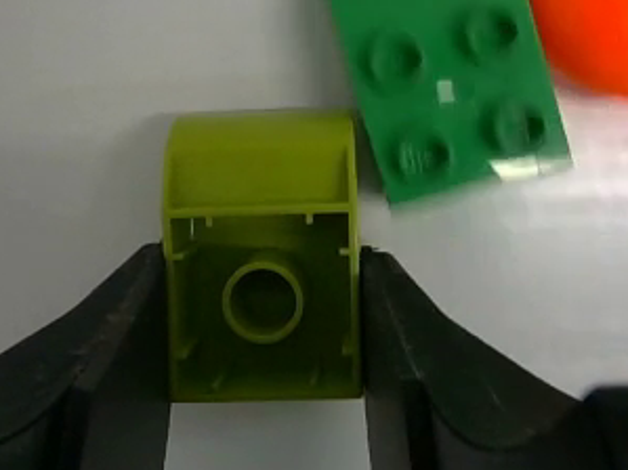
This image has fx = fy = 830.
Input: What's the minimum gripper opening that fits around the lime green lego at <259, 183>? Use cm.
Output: 3.1 cm
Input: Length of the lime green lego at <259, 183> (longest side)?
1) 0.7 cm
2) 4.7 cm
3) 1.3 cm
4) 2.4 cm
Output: 2) 4.7 cm
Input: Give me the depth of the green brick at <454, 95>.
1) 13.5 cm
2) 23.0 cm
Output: 1) 13.5 cm
